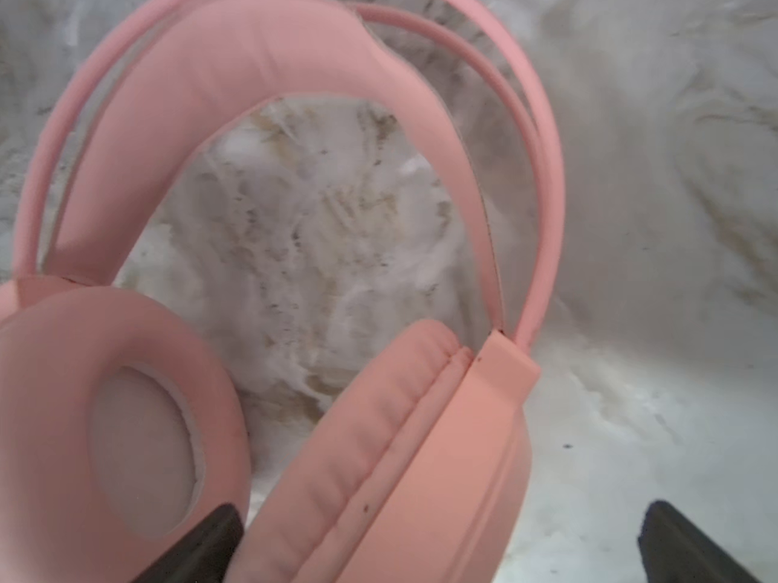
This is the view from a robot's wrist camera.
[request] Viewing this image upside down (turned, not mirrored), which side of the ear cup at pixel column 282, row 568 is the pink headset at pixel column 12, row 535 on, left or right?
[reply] Right.
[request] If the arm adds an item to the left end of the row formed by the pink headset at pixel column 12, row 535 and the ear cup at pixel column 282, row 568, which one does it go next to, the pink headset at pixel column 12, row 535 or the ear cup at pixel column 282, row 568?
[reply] The pink headset.
